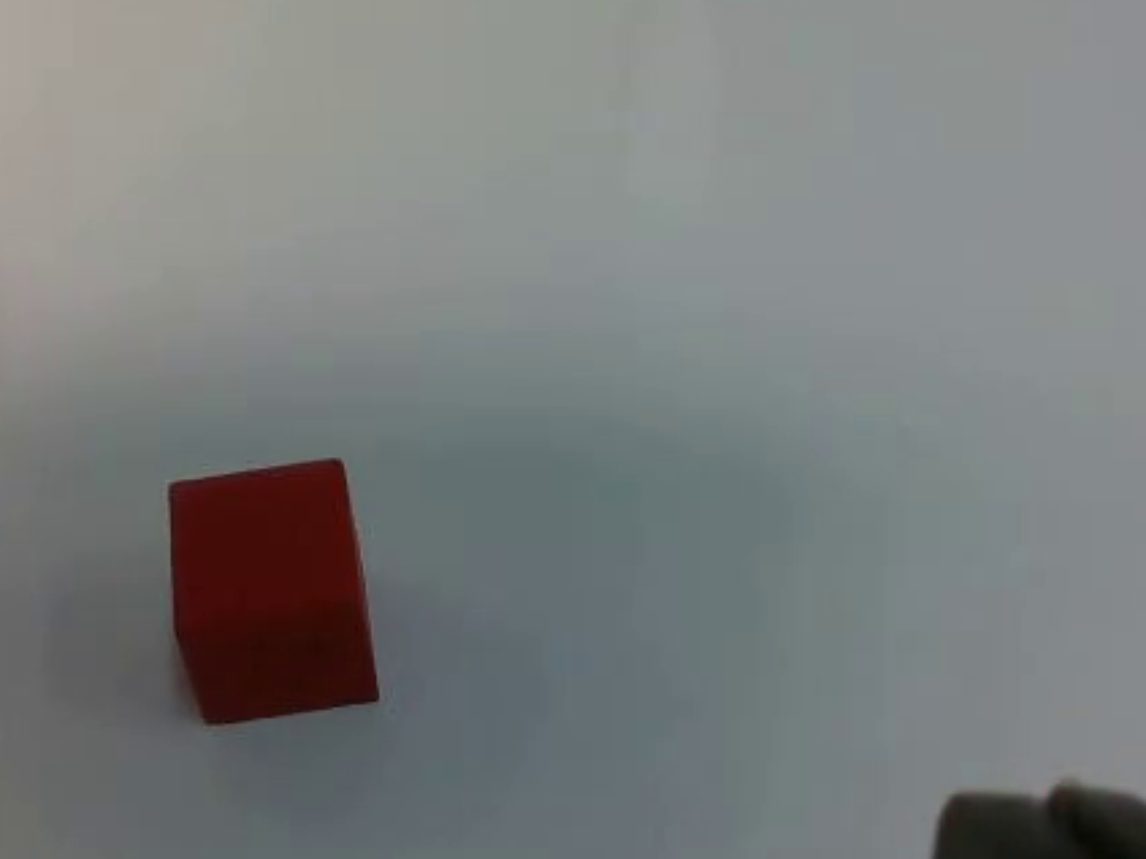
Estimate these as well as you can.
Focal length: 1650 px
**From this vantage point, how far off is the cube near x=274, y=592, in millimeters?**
The depth is 423 millimeters.

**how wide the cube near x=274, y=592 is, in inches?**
I'd say 1.9 inches.

